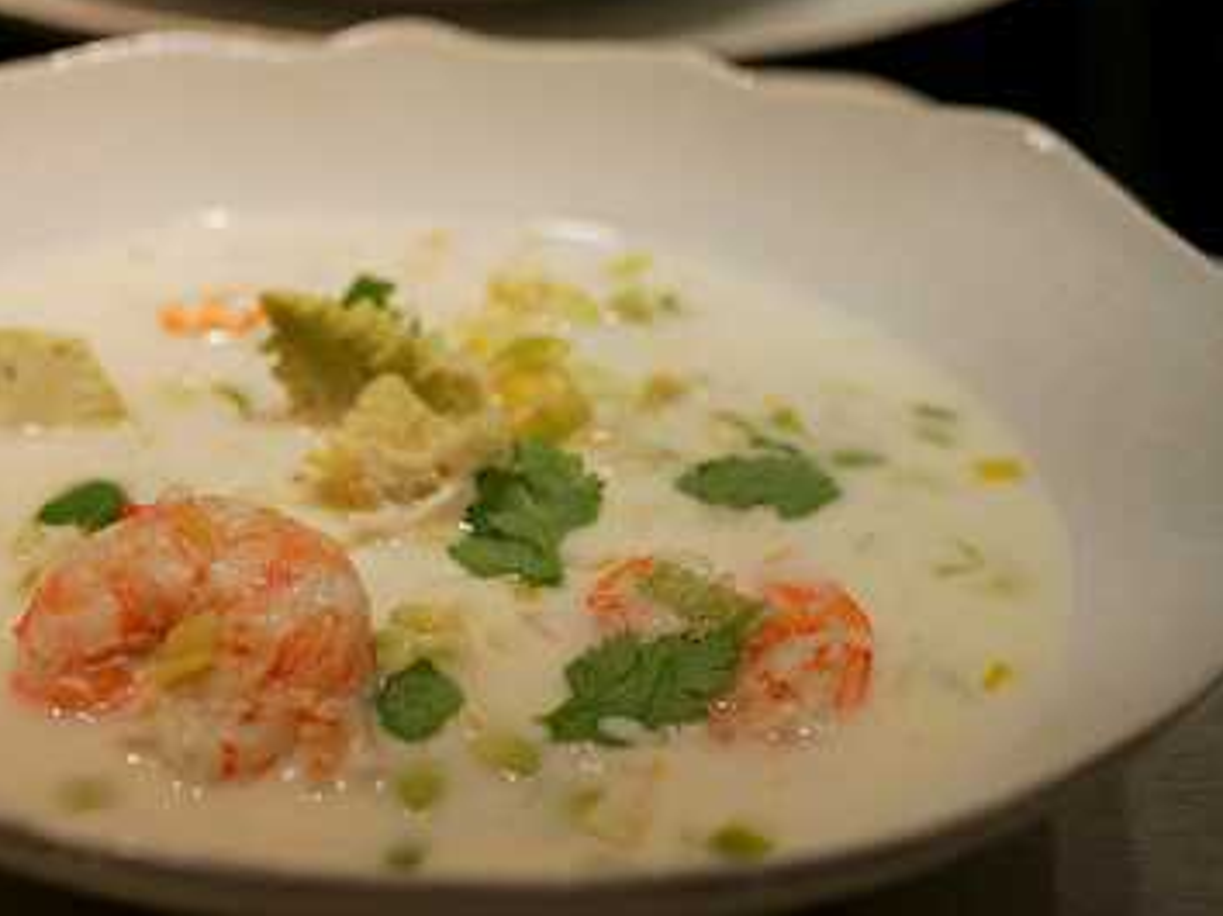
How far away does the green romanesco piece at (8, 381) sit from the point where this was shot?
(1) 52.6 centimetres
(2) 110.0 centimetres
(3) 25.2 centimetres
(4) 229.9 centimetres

(1) 52.6 centimetres

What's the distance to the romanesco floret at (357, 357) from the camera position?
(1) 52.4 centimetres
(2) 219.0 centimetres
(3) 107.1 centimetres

(1) 52.4 centimetres

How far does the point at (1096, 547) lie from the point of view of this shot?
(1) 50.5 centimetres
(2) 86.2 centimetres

(1) 50.5 centimetres

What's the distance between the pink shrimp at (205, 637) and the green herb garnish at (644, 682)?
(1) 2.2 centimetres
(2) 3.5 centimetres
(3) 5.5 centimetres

(3) 5.5 centimetres

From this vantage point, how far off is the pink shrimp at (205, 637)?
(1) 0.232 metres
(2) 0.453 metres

(2) 0.453 metres

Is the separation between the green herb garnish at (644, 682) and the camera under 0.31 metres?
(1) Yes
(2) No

(2) No

